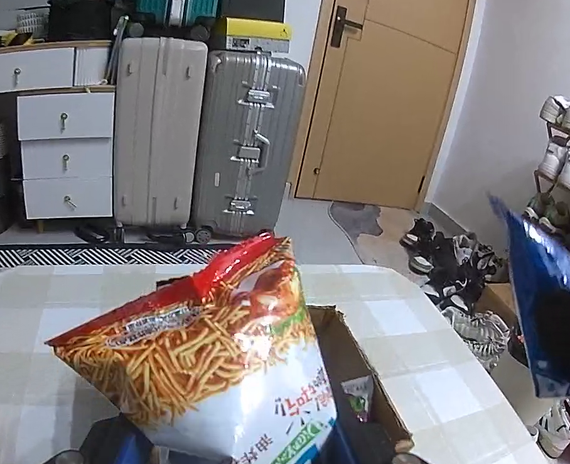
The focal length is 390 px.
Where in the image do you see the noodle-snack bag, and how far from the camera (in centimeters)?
[213,359], 8.5 centimeters

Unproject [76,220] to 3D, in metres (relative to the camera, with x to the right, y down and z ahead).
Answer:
(-0.885, -0.070, 1.478)

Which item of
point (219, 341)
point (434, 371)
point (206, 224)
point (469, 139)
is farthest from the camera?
point (469, 139)

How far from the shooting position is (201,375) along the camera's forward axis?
0.082m

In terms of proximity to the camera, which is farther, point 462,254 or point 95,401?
point 462,254

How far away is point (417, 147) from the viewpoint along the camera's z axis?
248.8 centimetres

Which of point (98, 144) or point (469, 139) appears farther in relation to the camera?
point (469, 139)

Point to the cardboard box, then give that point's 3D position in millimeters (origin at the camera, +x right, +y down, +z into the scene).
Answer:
[343, 346], at (56, 107, 349)

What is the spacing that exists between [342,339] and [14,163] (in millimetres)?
1556

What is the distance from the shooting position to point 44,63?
1.078 meters

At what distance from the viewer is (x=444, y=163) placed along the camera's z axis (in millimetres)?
2625

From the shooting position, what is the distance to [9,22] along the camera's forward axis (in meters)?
1.245

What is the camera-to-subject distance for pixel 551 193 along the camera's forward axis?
1636 mm

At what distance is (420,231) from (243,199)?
1086 millimetres

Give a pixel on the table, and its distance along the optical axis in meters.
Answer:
[12,334], 0.359 meters

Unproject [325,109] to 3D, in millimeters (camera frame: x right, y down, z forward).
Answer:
(241, -708, 2140)

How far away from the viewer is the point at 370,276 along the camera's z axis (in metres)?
0.616

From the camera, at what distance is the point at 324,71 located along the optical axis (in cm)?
202.4

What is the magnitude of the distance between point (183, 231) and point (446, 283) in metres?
1.234

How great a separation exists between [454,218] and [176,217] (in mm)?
1886
